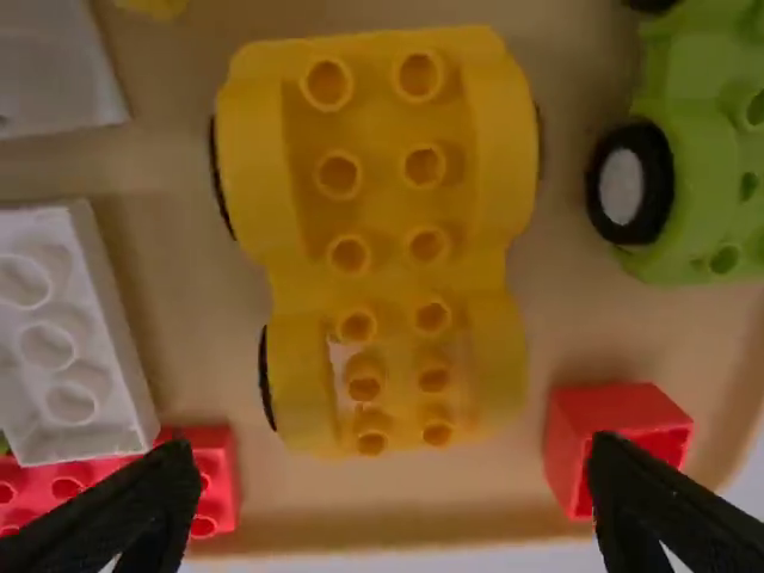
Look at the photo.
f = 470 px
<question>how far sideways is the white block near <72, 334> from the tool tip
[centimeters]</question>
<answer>left by 7.1 centimeters</answer>
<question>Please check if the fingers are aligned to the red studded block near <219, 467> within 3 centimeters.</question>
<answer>no</answer>
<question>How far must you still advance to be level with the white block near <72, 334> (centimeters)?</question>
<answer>~1.8 centimeters</answer>
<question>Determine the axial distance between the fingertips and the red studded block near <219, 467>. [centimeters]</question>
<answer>~2.3 centimeters</answer>
